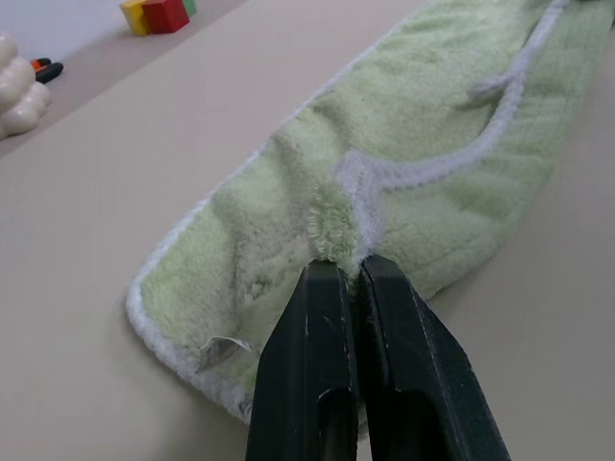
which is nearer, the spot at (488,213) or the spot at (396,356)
The spot at (396,356)
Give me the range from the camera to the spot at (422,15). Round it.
34 cm
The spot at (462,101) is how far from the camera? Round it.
23 cm
